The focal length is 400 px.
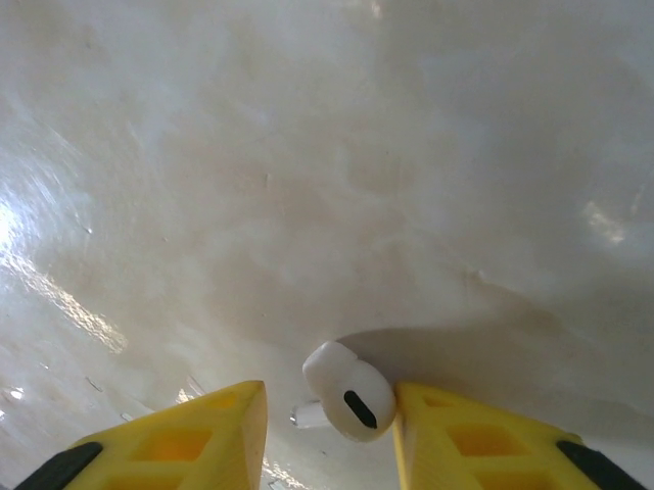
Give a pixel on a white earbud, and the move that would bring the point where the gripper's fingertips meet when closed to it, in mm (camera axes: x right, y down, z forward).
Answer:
(349, 390), offset (4, -5, -6)

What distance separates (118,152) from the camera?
0.086 metres

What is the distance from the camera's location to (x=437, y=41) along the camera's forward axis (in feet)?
0.198

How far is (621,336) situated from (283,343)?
7.0 cm

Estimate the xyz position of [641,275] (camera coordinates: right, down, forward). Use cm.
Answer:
(5.3, 0.4, 6.8)

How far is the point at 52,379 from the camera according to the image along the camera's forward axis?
0.450 ft

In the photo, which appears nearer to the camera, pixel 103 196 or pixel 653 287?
pixel 653 287

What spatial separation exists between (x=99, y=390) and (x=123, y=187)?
79mm

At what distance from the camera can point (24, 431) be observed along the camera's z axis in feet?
0.530

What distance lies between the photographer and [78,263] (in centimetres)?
10.6

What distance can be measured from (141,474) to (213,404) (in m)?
0.021

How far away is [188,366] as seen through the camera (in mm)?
113

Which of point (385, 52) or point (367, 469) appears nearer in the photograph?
point (385, 52)

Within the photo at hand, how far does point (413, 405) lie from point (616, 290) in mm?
42

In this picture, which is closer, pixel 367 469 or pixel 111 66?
pixel 111 66

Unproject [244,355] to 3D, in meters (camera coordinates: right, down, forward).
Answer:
(-0.021, 0.028, 0.104)

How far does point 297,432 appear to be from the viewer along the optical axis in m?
0.112

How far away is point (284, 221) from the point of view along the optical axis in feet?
0.271
